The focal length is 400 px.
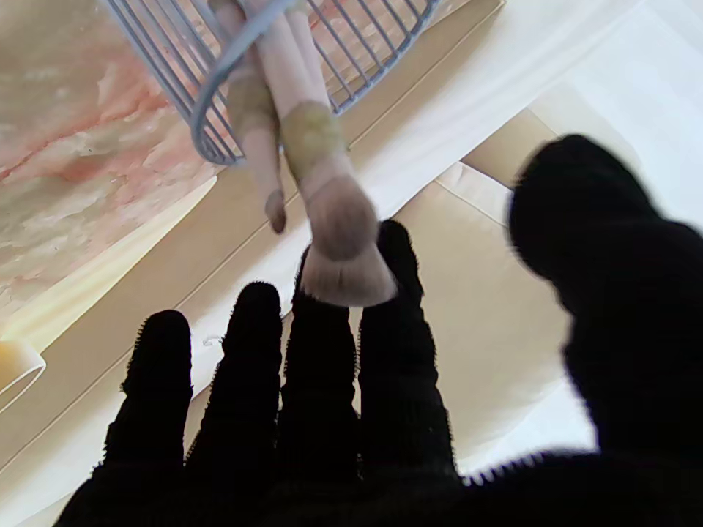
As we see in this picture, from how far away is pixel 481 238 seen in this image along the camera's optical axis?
423 mm

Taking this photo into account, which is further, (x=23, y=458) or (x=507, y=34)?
(x=507, y=34)

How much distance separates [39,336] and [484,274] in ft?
1.493

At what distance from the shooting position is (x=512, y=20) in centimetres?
47.0

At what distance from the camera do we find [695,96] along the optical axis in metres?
0.473

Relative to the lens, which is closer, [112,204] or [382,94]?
[112,204]

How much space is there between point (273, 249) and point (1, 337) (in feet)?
0.971

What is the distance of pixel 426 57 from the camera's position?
0.448 metres

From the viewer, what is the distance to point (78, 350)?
0.374m

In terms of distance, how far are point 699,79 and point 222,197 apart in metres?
0.547

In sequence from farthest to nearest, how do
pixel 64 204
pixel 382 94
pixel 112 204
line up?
pixel 382 94, pixel 112 204, pixel 64 204

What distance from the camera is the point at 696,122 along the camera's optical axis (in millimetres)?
466

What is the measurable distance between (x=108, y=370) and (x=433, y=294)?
0.329m

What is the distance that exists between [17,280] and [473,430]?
1.428 feet

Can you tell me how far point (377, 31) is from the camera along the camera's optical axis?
1.173 feet

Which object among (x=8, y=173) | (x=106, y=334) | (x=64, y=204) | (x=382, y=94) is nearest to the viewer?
(x=8, y=173)

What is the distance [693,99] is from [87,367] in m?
0.703

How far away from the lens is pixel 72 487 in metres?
0.347

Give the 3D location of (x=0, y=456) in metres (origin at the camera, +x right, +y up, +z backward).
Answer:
(-0.334, -0.184, -0.348)

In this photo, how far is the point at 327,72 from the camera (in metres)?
0.369

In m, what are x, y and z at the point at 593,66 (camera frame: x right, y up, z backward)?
(0.269, 0.221, -0.468)

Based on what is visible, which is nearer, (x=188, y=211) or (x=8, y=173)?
(x=8, y=173)

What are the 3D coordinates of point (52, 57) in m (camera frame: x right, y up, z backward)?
(-0.134, 0.093, -0.166)
